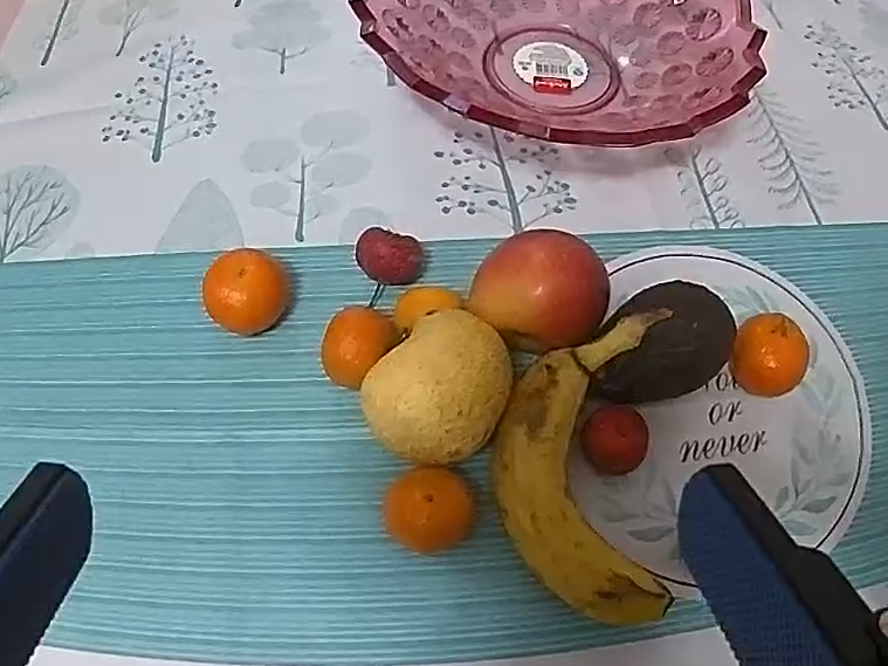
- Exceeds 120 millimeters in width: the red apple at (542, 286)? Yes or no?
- No
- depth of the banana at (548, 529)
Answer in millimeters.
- Approximately 294 millimeters
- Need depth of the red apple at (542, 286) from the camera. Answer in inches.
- Approximately 12.9 inches
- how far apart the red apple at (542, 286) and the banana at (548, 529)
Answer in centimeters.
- Approximately 11.1 centimeters
